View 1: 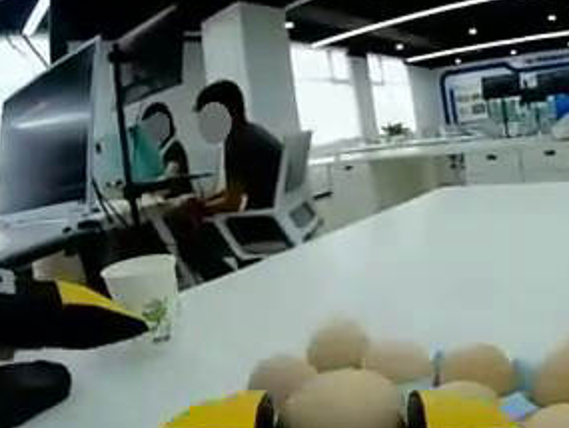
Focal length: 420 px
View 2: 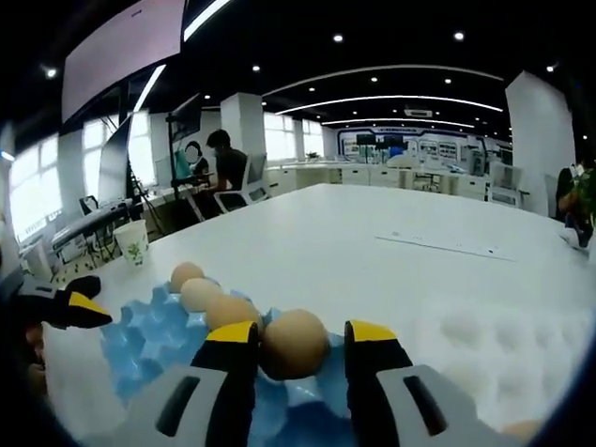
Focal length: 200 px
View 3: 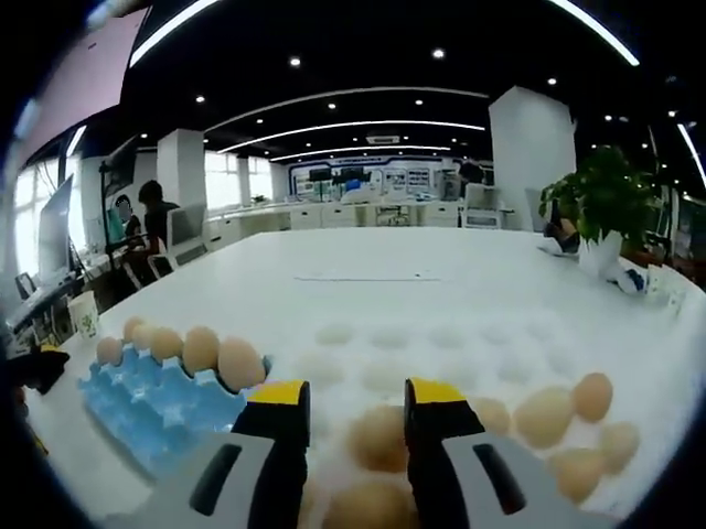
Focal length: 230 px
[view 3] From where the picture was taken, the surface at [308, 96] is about 3.17 metres away.
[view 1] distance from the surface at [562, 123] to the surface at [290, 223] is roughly 1.92 metres
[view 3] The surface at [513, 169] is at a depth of 2.58 metres.
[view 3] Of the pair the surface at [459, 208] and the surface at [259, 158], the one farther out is the surface at [259, 158].
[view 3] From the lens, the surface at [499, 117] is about 2.55 metres away.
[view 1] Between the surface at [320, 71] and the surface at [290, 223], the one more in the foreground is the surface at [290, 223].
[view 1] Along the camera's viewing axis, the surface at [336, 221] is 3.48 metres out.
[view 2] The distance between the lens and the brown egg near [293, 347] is 0.09 metres.
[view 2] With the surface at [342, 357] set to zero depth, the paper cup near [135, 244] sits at 0.15 metres.
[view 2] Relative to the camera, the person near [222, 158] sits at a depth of 1.76 metres.
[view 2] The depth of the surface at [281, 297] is 0.22 metres.
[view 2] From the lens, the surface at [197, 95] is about 1.20 metres away.
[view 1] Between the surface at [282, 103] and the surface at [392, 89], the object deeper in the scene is the surface at [392, 89].
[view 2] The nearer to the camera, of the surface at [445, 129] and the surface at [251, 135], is the surface at [251, 135].
